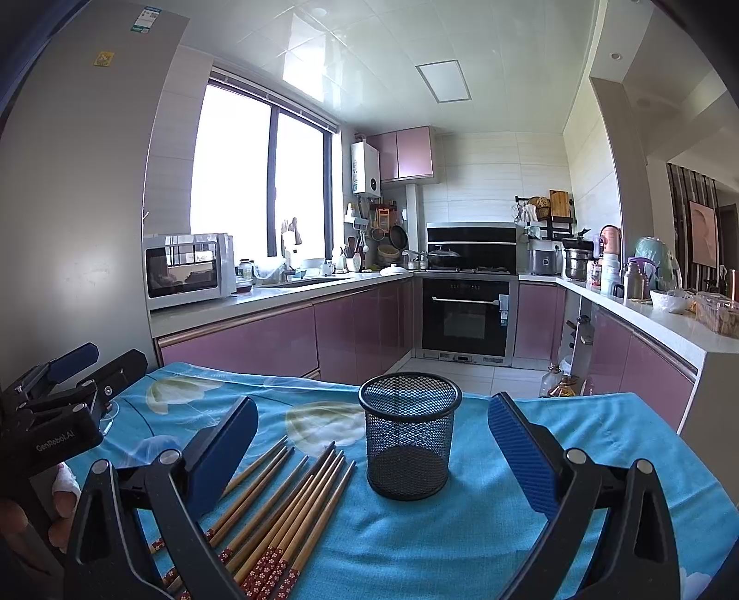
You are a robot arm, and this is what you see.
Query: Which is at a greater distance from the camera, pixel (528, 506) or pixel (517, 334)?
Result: Pixel (517, 334)
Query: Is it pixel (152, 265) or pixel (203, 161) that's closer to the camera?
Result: Pixel (152, 265)
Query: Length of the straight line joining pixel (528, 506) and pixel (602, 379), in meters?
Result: 1.05m
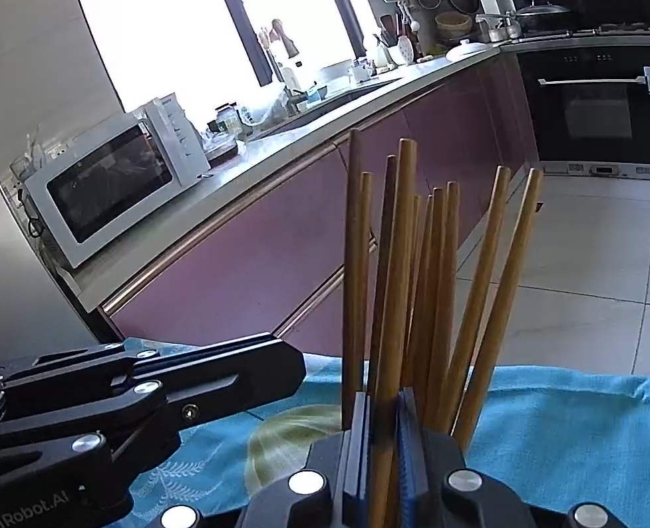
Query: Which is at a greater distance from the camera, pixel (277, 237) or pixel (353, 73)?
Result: Pixel (353, 73)
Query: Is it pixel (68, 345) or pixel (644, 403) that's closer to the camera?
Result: Pixel (644, 403)
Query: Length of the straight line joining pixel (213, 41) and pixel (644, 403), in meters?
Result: 1.85m
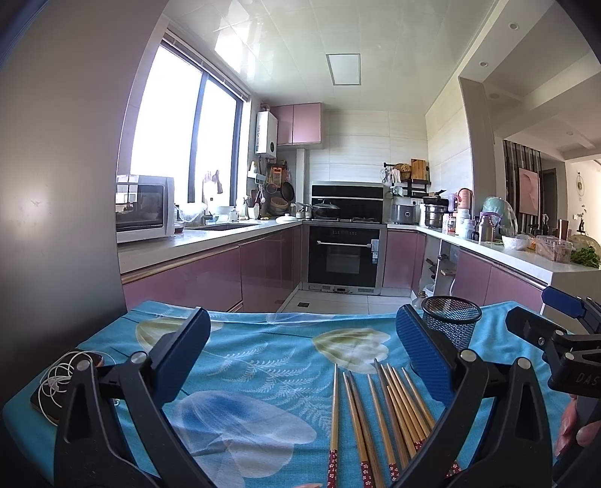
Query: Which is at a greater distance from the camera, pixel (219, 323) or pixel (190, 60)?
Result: Pixel (190, 60)
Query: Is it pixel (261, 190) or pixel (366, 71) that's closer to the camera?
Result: Pixel (366, 71)
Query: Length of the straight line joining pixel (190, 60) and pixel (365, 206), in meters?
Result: 2.48m
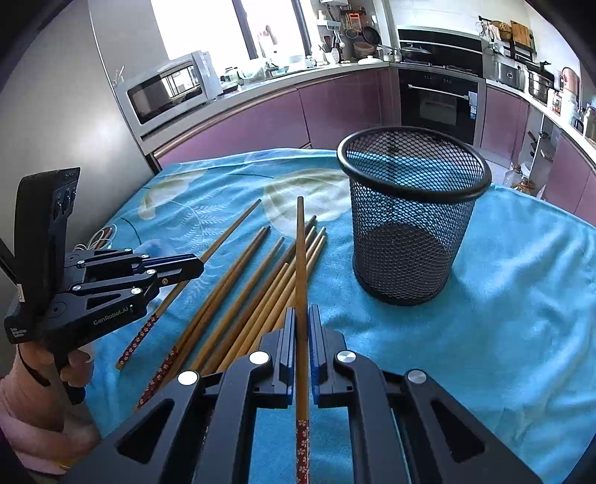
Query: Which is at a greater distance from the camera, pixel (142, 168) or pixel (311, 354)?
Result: Pixel (142, 168)
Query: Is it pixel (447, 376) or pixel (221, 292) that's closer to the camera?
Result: Pixel (447, 376)
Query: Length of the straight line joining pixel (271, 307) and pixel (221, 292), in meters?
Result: 0.05m
